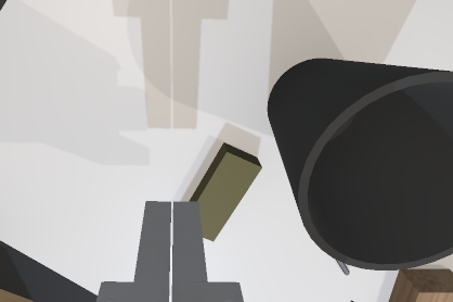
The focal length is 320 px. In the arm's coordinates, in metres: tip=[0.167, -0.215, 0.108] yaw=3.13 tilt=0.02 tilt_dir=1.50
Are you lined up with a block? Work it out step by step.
Block: pixel (224, 187)
Going straight down, the gripper lands at: (172, 174)
Offset right in the image ≈ 0.030 m
Offset up in the image ≈ -0.001 m
Image right, in the arm's axes = (cos(yaw), sin(yaw)) = (cos(3.13), sin(3.13)) = (-1.000, 0.012)
Image up, in the arm's axes = (-sin(yaw), cos(yaw)) = (-0.012, -1.000)
Move = offset right · image right + offset up · image up = 0.030 · (-1.000, 0.012) + (-0.001) · (-0.012, -1.000) = (-0.030, 0.001) m
Goal = tip + move = (0.167, -0.215) + (-0.030, 0.001) = (0.137, -0.214) m
Distance to move = √((-0.030)² + 0.001²) = 0.030 m
Lined up (within 0.02 m)? 0.030 ≥ 0.02, so no
